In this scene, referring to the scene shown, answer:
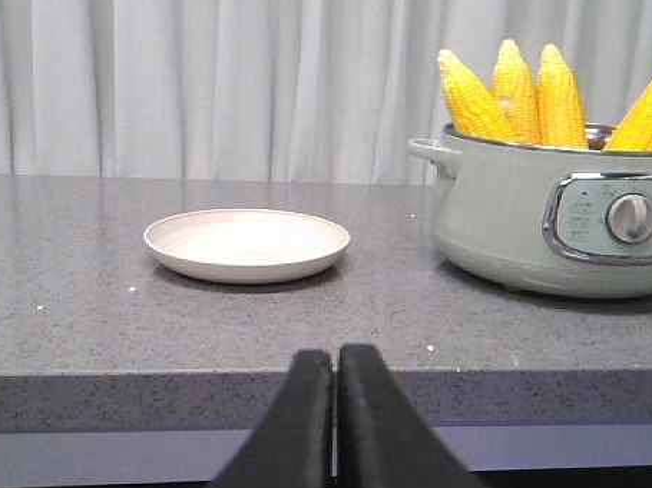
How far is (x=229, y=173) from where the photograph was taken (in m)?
1.112

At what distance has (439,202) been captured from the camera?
68.0cm

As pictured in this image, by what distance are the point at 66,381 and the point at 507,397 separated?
296mm

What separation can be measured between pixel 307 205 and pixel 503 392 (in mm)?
520

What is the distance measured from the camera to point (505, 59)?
2.426ft

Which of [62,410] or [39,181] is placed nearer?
[62,410]

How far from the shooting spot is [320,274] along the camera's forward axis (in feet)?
2.231

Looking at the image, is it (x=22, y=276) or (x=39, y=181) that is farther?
(x=39, y=181)

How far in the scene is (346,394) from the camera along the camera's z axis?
0.090 metres

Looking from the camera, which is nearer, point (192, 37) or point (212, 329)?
point (212, 329)

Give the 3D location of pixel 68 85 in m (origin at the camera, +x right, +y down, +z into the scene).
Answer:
(-0.371, -0.229, 1.024)

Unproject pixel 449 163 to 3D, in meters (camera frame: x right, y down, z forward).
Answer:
(0.112, -0.073, 0.646)

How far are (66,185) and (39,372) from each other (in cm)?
58.9

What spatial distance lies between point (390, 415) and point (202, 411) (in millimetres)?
419

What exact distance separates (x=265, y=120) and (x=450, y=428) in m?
0.691

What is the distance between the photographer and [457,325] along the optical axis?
1.869ft

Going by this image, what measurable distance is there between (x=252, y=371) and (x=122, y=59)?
68.0cm

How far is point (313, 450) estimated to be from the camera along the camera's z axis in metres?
0.086

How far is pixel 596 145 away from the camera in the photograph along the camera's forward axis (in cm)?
75.1

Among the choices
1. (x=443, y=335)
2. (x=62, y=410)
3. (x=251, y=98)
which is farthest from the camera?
(x=251, y=98)

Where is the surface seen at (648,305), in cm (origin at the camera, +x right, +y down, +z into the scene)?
(28.2, 5.4, 62.8)

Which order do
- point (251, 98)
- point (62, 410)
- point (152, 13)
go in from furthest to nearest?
point (251, 98) > point (152, 13) > point (62, 410)

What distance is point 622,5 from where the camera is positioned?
107.3 centimetres
